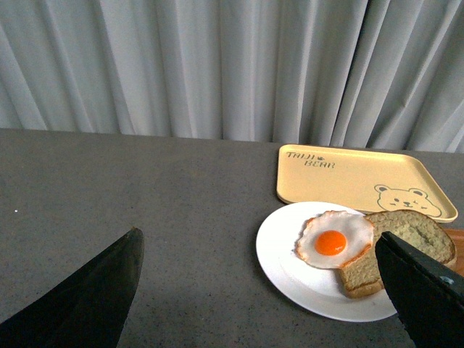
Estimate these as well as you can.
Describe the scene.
A round white plate with a fried egg and slices of seeded bread sits on a dark grey surface. A pale yellow board lies behind it, partly under the bread, with grey panels in the background. Two black gripper fingers reach in from the bottom corners.
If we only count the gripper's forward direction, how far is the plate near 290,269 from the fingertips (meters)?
Roughly 0.193 m.
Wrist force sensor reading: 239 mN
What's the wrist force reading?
239 mN
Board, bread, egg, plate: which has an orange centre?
Egg
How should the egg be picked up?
Slide something thin and flat under it and lift gently so it stays in one piece.
